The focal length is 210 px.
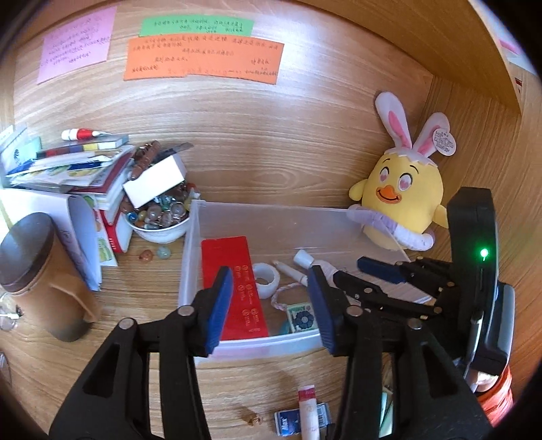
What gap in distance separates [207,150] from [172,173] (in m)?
0.082

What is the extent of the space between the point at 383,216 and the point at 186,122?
12.25 inches

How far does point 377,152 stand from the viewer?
355 mm

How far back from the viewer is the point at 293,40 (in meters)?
0.201

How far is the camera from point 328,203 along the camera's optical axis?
15.87 inches

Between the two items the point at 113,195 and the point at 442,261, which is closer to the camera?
the point at 442,261

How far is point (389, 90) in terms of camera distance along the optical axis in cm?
27.2

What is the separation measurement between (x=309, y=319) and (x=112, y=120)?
0.346 metres

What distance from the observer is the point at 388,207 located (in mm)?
286

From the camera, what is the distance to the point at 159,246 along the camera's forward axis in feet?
0.831

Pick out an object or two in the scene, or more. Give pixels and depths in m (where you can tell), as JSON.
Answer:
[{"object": "small floral card", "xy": [301, 318], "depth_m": 0.182}, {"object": "white tape roll", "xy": [267, 276], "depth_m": 0.229}, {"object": "brown jar", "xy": [37, 271]}, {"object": "clear bin", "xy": [257, 217]}, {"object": "red packet", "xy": [238, 288], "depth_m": 0.195}, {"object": "small tube", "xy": [309, 413]}]

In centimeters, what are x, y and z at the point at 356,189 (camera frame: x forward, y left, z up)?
(37.5, -16.5, 5.7)

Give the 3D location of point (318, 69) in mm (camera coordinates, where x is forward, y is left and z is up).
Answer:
(237, -68, 214)

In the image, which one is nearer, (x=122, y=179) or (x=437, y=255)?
(x=122, y=179)

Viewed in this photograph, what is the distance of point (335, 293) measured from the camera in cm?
9.1

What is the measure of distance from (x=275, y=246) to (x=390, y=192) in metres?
0.198

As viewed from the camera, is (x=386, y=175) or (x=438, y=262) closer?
(x=438, y=262)

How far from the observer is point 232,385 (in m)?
0.145
